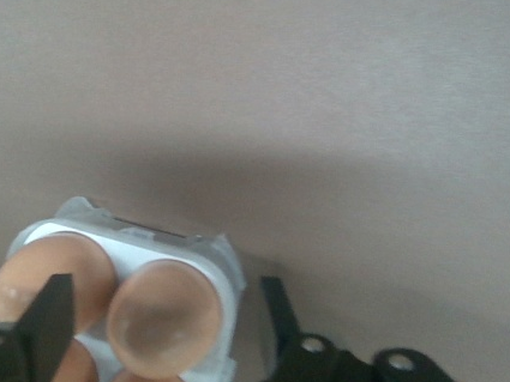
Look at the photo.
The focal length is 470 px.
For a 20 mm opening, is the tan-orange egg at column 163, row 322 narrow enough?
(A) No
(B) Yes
(A)
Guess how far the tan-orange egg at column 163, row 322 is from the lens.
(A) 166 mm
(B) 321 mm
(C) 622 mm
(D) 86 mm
(A)
